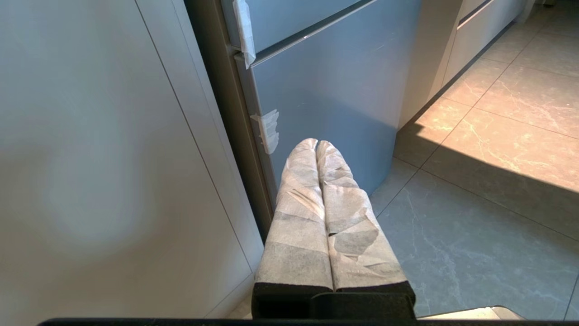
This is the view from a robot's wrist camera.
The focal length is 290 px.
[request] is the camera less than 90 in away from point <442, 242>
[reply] Yes
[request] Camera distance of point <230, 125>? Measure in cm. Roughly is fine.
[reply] 59 cm
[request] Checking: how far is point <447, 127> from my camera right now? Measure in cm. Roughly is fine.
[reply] 147 cm
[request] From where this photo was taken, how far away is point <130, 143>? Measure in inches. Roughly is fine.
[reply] 17 in
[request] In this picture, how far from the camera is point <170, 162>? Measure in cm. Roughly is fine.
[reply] 51 cm
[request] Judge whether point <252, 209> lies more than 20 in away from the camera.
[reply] Yes
